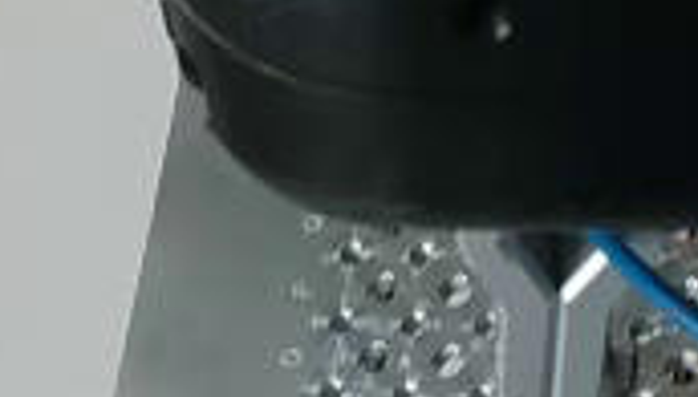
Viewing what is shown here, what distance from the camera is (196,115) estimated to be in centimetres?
37.4

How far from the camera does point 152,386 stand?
33.6 centimetres

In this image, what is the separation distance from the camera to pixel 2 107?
0.400 metres

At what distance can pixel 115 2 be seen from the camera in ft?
1.341

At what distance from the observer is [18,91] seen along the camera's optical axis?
1.318 feet

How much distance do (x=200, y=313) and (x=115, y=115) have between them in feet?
0.253

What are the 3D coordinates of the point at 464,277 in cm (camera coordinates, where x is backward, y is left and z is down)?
(-32.5, -3.1, 2.1)

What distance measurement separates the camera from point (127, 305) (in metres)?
0.352

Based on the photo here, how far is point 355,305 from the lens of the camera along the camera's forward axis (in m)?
0.330

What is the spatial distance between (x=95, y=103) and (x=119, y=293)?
2.66 inches

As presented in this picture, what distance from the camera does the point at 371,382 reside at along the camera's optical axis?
12.54 inches

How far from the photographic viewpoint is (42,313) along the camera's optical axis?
1.179 ft

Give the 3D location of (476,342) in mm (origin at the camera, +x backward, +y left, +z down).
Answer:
(-315, -33, 37)

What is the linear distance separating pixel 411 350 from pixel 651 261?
0.217ft

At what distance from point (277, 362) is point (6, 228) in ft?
0.332

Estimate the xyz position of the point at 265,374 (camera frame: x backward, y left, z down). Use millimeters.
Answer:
(-328, 22, 47)

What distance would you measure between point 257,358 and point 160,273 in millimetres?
41
